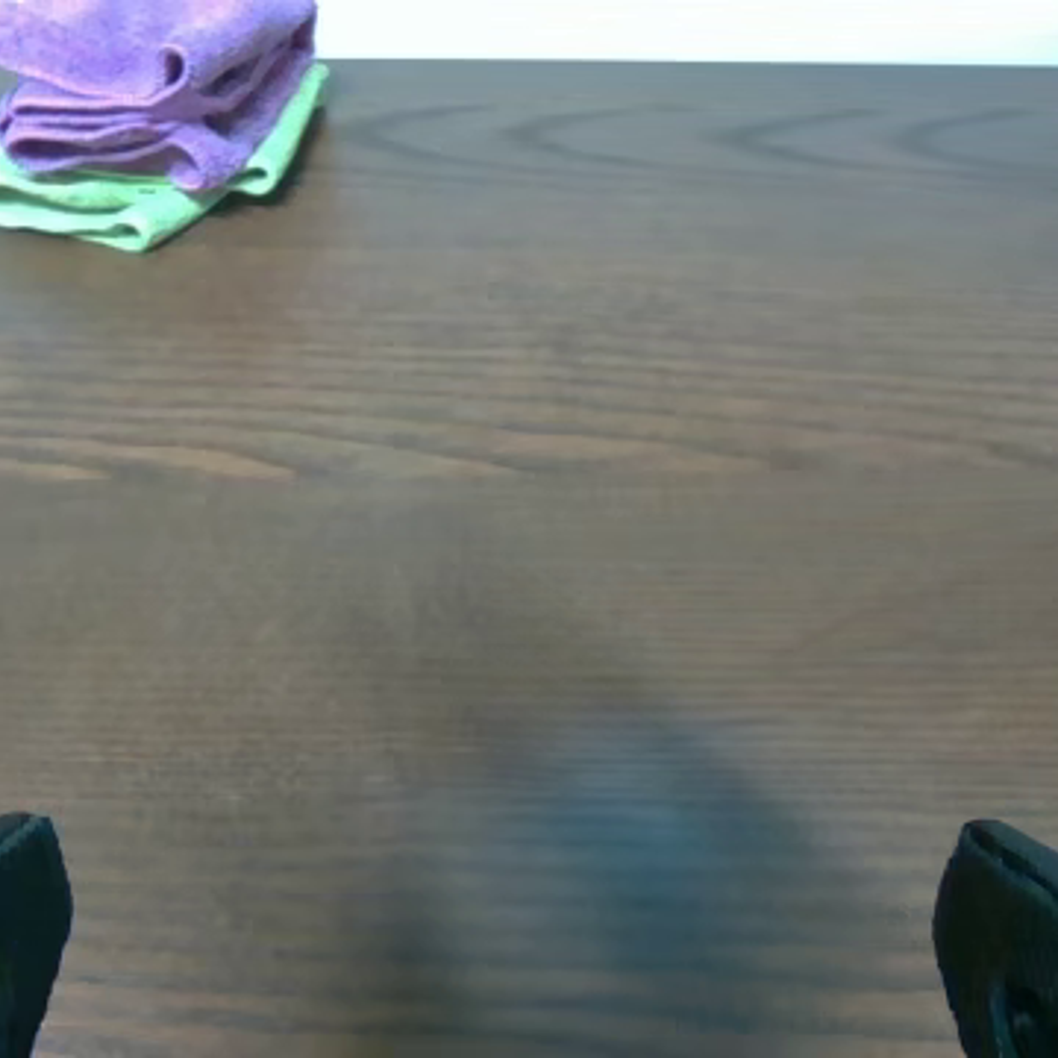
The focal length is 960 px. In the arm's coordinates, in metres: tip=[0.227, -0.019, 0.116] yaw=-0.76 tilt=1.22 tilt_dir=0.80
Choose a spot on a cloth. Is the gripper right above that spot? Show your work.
Cloth: pixel (60, 130)
Spot straight below the gripper: below the picture
Gap right in the picture ≈ -0.175 m
Gap up in the picture ≈ 0.339 m
Picture right, in the arm's axes = (cos(yaw), sin(yaw)) = (cos(-0.76), sin(-0.76)) = (0.725, -0.689)
Picture up, in the arm's axes = (-sin(yaw), cos(yaw)) = (0.689, 0.725)
Move = gap right × picture right + gap up × picture up = -0.175 × (0.725, -0.689) + 0.339 × (0.689, 0.725) = (0.107, 0.366) m
New position = tip + move = (0.227, -0.019) + (0.107, 0.366) = (0.334, 0.347) m
Length of the move = √(0.107² + 0.366²) = 0.381 m
Lined up (within 0.02 m)? 0.381 ≥ 0.02, so no
